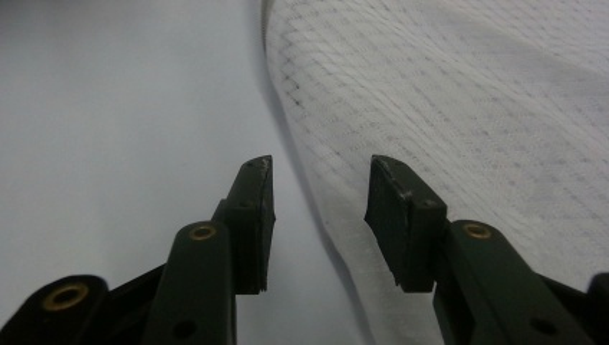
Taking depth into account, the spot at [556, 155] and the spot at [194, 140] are 173 mm apart.
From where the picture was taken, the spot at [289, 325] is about 117 mm away.
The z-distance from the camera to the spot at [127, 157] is 158 mm.
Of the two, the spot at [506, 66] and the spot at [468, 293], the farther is the spot at [506, 66].
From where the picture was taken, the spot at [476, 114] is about 150 mm away.
